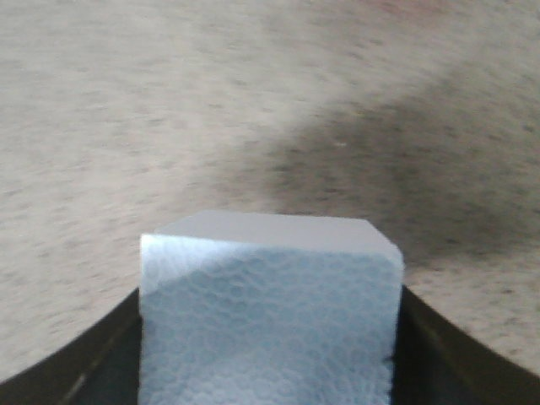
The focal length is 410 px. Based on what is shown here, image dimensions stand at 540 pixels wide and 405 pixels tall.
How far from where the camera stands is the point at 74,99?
0.226 meters

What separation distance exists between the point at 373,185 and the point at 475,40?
0.251 ft

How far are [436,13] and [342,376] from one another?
166mm

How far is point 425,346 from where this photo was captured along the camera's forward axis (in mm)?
84

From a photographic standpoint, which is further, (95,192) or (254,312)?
(95,192)

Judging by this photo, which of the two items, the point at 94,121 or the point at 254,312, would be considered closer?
the point at 254,312

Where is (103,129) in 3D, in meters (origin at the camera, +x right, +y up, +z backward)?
(-0.087, 0.034, -0.223)

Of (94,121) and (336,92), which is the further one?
(94,121)

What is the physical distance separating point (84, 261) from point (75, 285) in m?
0.014

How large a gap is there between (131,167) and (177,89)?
0.047 meters

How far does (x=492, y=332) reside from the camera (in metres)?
0.182

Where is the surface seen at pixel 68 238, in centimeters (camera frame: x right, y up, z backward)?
(-10.7, -2.5, -22.6)

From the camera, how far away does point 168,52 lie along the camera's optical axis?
0.215 metres

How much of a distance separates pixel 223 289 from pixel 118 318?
2.3 cm

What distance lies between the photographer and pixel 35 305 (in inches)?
9.06

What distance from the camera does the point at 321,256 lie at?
8.7 centimetres

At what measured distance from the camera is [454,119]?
186 millimetres

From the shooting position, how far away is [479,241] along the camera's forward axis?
0.600ft

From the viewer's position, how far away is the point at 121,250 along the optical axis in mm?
220

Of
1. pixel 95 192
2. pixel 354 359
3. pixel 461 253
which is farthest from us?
pixel 95 192

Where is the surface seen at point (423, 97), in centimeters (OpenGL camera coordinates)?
(7.1, 4.3, -18.8)

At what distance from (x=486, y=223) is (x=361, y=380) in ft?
0.405

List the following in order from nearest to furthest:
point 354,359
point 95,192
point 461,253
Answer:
point 354,359 → point 461,253 → point 95,192
